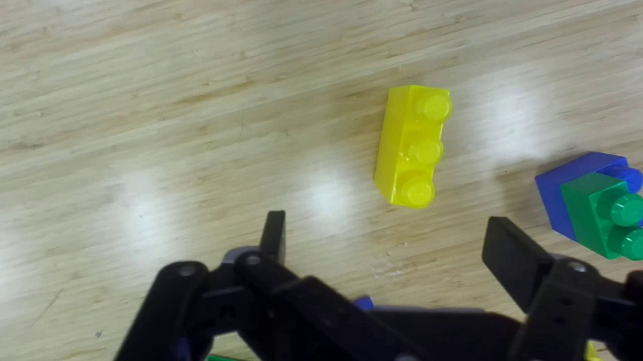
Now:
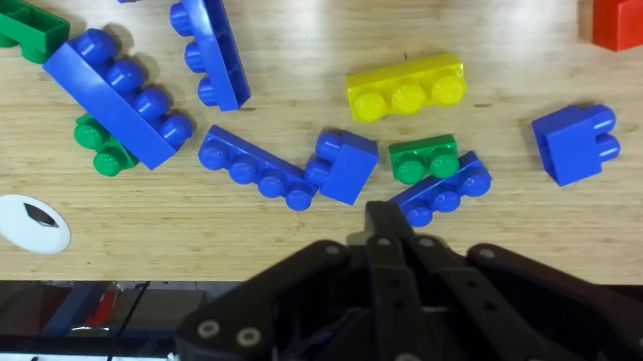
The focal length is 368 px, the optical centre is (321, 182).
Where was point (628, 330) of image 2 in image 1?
on the gripper
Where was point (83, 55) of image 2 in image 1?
out of view
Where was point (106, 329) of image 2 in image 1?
out of view
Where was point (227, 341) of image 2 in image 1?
on the gripper
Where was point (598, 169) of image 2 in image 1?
out of view
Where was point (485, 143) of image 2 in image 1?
out of view
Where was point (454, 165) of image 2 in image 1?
out of view
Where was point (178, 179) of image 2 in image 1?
out of view
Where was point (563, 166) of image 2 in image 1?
out of view
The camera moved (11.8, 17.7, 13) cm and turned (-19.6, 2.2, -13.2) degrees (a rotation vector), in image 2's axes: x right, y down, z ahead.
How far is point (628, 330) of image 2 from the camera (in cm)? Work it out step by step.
In image 1: it moves with the camera, so can't triangulate
Depth ≈ 8.9 cm
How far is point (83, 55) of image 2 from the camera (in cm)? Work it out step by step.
In image 1: out of view, so can't triangulate
Depth ≈ 31.4 cm
